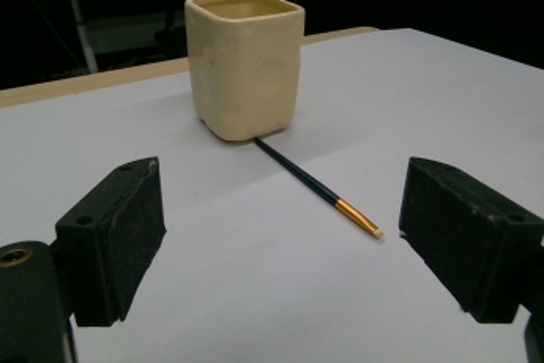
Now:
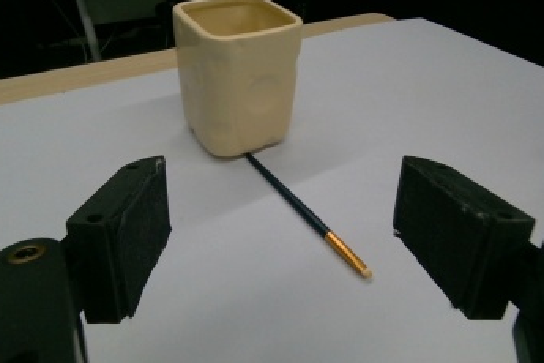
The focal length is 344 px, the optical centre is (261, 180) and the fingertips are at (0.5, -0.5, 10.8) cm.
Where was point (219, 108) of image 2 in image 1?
[230, 90]
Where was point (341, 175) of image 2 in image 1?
[346, 155]
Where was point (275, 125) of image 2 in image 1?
[281, 109]
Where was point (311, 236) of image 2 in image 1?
[320, 206]
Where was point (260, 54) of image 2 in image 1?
[268, 37]
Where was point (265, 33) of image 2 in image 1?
[272, 17]
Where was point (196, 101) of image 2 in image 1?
[207, 88]
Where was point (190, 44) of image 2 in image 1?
[201, 33]
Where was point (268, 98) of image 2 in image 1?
[275, 82]
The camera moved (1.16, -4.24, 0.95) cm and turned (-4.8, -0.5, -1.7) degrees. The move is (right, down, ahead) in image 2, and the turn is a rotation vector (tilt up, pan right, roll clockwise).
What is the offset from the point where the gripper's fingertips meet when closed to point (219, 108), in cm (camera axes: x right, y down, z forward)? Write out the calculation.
Match in image 1: (230, 90)
Lens distortion: small
Corrected for the turn = (230, 90) rotated by (4.8, 0.5, 1.7) degrees = (235, 58)
Parallax in y = 58 - 108 = -50 px
Pixels from centre = 58 - 180 = -122 px
Depth = (focal length · move down - pixels from centre · move ahead) / parallax = (344 · (-4.24) - (-122) · 0.95) / (-50) = (-1458.56 - (-115.9)) / (-50) = -1342.66 / (-50) = 26.9 cm
Right of the camera = (x - centre x) · depth / focal length = (219 - 261) · 26.9 / 344 = -3.3 cm
Down from the camera = (y - centre y) · depth / focal length = (108 - 180) · 26.9 / 344 = -5.6 cm
Offset = (right, down, depth) - fingertips = (-3.3, -5.6, 26.9) - (0.5, -0.5, 10.8) = (-3.8, -5.1, 16.1) cm
Between the fingers? no
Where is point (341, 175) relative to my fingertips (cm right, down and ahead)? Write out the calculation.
Match in image 1: (346, 155)
Lens distortion: small
Corrected for the turn = (346, 155) rotated by (4.8, 0.5, 1.7) degrees = (351, 128)
Parallax in y = 128 - 175 = -47 px
Pixels from centre = 128 - 180 = -52 px
Depth = (focal length · move down - pixels from centre · move ahead) / parallax = (344 · (-4.24) - (-52) · 0.95) / (-47) = (-1458.56 - (-49.4)) / (-47) = -1409.16 / (-47) = 30.0 cm
Right of the camera = (x - centre x) · depth / focal length = (341 - 261) · 30.0 / 344 = 7.0 cm
Down from the camera = (y - centre y) · depth / focal length = (175 - 180) · 30.0 / 344 = -0.4 cm
Offset = (right, down, depth) - fingertips = (7.0, -0.4, 30.0) - (0.5, -0.5, 10.8) = (6.5, 0.1, 19.2) cm
Between the fingers? no
